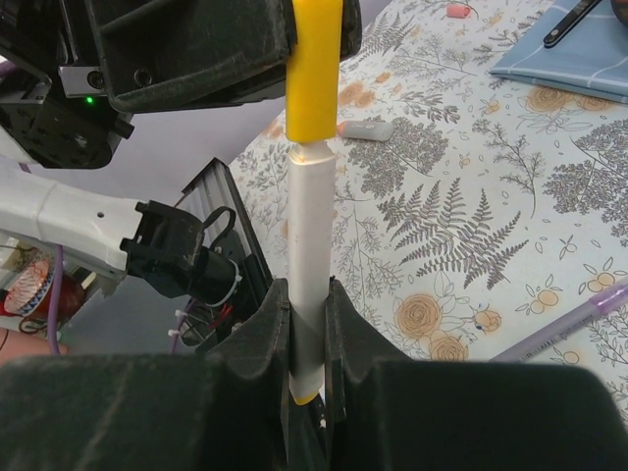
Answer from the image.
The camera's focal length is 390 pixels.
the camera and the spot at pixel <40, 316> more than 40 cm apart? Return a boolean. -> true
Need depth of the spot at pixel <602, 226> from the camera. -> approximately 27.2 cm
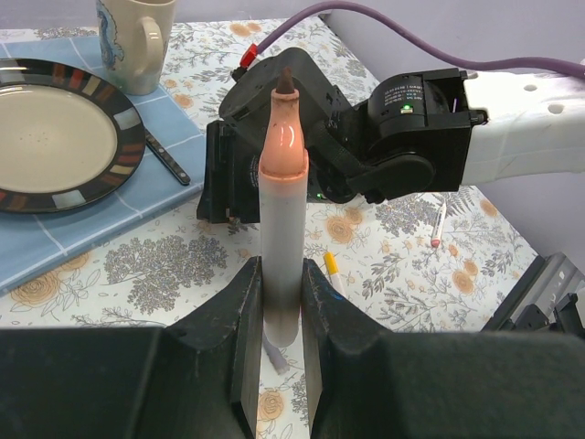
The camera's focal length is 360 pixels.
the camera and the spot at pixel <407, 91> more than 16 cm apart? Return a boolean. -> true
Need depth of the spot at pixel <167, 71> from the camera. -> approximately 55.4 cm
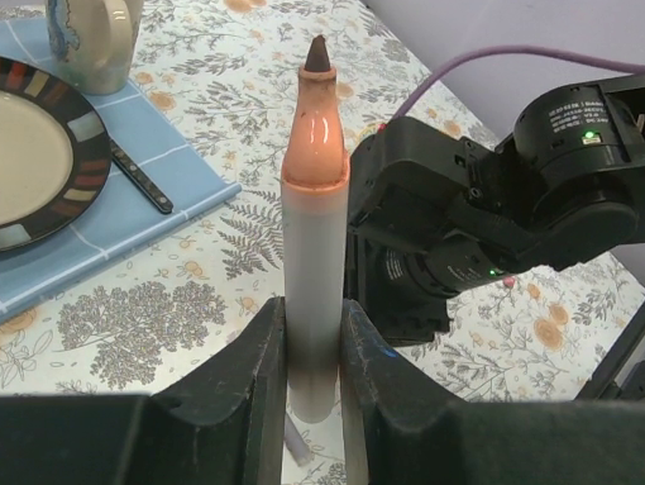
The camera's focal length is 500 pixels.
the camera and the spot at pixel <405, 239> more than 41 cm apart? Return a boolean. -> false
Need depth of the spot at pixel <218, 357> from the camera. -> approximately 9.6 cm
